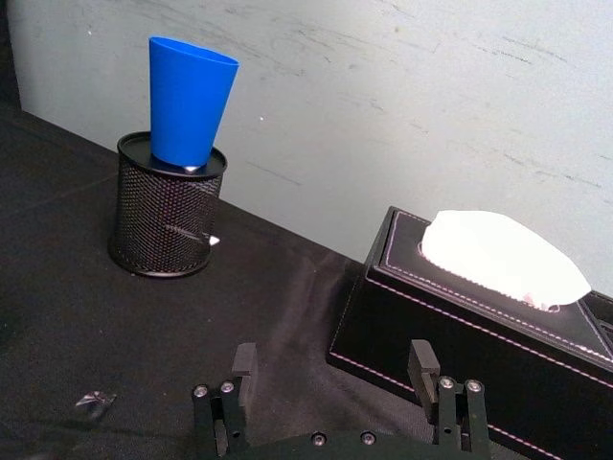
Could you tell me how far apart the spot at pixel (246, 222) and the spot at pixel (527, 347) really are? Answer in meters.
0.299

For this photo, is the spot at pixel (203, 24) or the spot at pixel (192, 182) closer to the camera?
spot at pixel (192, 182)

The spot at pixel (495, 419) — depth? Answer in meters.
0.261

